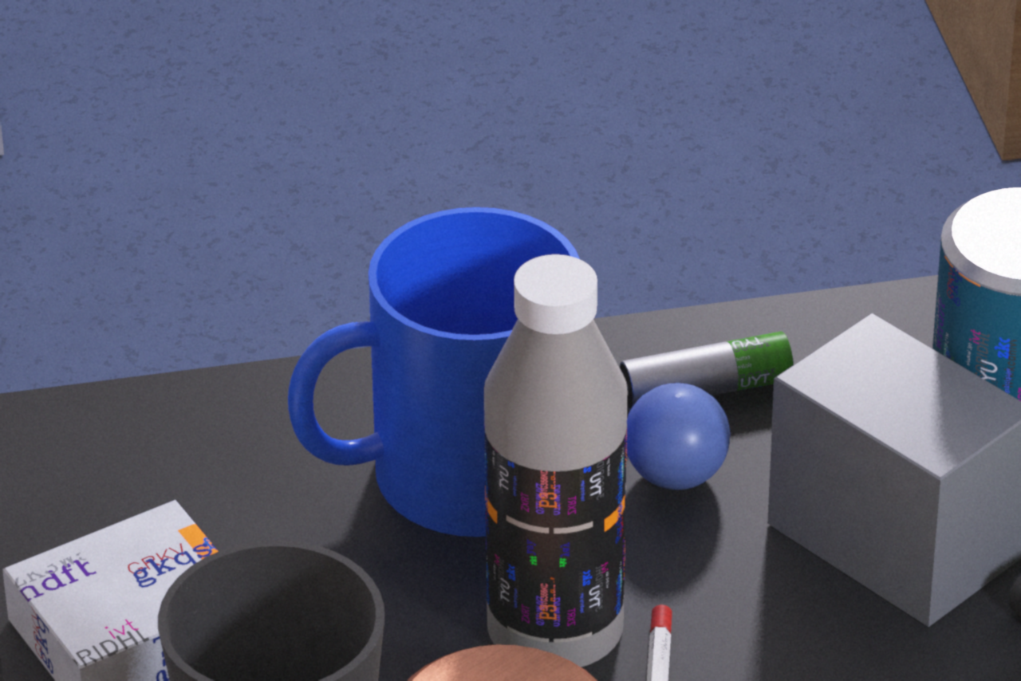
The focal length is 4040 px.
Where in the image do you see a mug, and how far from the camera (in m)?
(427, 365), 1.563 m

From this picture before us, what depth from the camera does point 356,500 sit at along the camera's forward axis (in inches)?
64.20

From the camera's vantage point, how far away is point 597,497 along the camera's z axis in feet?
4.93

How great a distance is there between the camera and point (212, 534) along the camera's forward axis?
5.299 feet

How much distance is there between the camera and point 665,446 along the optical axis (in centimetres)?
160.7

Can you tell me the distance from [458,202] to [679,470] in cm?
169.6

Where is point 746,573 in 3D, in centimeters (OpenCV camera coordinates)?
(9.3, 9.2, 159.5)

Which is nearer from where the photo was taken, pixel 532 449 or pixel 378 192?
pixel 532 449

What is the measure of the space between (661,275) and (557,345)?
1.76 meters

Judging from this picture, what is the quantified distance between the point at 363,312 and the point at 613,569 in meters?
1.66

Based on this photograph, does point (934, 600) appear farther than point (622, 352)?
No

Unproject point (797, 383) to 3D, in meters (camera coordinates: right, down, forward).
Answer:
(0.111, 0.017, 1.565)

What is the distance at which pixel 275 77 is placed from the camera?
11.261 ft

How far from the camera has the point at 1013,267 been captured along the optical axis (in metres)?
1.55

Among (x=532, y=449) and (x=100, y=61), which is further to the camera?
(x=100, y=61)

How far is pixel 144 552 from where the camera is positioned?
5.137 ft

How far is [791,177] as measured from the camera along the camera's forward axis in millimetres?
3319

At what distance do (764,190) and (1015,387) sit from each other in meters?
1.74
